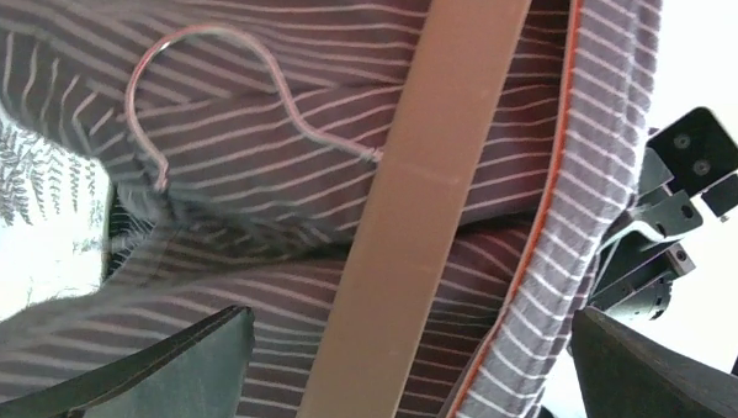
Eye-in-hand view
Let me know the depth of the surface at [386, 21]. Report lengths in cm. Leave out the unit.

16

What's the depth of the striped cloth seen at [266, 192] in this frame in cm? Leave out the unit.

16

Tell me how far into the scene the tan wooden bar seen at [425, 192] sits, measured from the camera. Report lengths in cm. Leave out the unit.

15

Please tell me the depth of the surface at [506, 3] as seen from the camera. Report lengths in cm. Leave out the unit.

15

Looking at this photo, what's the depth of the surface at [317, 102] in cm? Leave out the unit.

16

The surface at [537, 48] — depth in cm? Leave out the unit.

17

